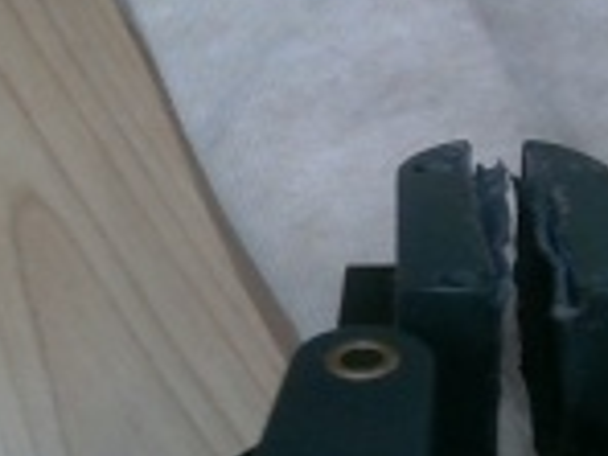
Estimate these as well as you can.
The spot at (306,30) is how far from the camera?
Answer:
Around 13.7 centimetres
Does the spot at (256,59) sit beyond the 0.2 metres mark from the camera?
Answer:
No
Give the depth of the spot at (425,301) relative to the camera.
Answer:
Around 7.3 centimetres
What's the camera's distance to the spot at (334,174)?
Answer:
Around 12.1 centimetres
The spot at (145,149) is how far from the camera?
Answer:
Around 15.3 centimetres
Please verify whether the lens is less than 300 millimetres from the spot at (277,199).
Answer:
Yes
